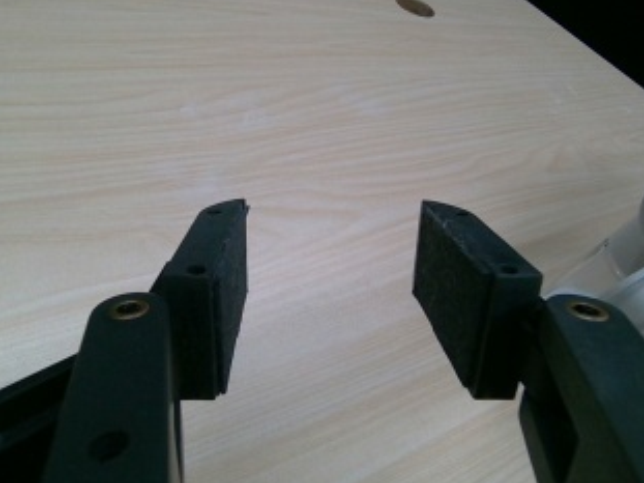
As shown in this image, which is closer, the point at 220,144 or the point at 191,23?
the point at 220,144

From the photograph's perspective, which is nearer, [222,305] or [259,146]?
[222,305]

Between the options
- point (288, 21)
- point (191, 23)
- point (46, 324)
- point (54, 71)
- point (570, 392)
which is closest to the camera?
point (570, 392)

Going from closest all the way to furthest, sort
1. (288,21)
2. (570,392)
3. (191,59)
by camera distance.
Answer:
(570,392) < (191,59) < (288,21)

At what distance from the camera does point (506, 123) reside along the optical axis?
417 mm

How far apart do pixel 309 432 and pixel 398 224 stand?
0.475 ft

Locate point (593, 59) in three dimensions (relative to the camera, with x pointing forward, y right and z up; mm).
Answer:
(595, 353, 238)

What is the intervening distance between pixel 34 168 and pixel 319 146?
0.18 meters

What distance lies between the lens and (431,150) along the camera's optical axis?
13.99 inches

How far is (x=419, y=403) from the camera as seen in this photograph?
21.9 cm

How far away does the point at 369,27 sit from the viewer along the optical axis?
462 mm

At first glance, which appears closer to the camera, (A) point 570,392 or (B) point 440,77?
(A) point 570,392

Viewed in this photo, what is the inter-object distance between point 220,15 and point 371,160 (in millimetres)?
201

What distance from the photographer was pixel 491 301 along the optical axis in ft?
0.27

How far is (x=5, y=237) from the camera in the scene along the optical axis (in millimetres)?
208

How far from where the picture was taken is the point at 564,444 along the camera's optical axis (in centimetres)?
7.1

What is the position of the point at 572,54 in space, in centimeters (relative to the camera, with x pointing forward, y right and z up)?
(58.1, 31.9, 23.8)

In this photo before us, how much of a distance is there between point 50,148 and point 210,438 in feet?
0.60

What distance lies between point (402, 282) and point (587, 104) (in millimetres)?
376

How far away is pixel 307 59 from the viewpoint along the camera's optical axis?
388 mm

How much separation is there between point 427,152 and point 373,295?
0.494ft

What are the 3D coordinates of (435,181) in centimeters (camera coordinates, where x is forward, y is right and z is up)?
(33.2, 8.3, 4.4)

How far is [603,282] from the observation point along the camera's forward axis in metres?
0.22
